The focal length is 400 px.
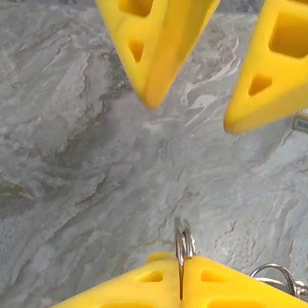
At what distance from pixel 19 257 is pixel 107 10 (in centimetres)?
25.4

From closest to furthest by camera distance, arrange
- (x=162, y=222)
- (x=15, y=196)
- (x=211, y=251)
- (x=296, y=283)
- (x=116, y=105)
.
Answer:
(x=296, y=283)
(x=211, y=251)
(x=162, y=222)
(x=15, y=196)
(x=116, y=105)

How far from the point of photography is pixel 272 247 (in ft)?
0.979

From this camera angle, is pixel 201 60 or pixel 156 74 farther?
pixel 201 60

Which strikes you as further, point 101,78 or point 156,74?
point 101,78

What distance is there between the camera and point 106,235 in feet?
1.055

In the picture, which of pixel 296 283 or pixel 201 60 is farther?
pixel 201 60

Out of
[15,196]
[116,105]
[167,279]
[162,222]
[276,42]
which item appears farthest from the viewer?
[116,105]

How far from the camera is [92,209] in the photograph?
34.2 centimetres

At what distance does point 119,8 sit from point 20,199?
0.283m

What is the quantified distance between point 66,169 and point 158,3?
0.292m

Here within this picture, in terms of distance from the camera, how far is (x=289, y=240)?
0.301 meters

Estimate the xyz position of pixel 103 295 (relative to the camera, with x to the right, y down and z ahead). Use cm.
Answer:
(-0.9, 2.6, 7.4)

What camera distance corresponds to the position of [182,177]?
0.359 m

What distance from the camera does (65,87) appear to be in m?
0.480

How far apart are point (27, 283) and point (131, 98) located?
0.232 meters

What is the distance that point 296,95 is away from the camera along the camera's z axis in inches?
3.90

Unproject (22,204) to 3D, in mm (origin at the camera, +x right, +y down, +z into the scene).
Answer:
(-115, 44, 353)

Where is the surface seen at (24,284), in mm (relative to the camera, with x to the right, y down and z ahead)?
(-94, 95, 297)

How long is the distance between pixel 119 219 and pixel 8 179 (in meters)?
0.120

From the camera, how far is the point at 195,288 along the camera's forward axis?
75 millimetres

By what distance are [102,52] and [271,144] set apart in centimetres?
27.5

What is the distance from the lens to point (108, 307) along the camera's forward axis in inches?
2.88
